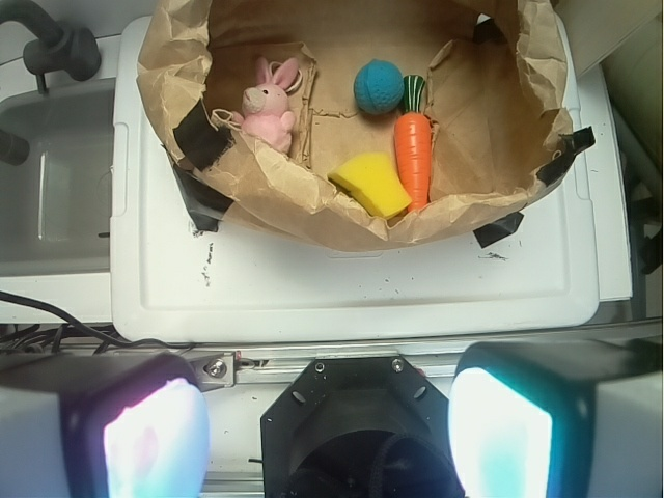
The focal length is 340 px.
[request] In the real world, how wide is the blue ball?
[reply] 1.5 in
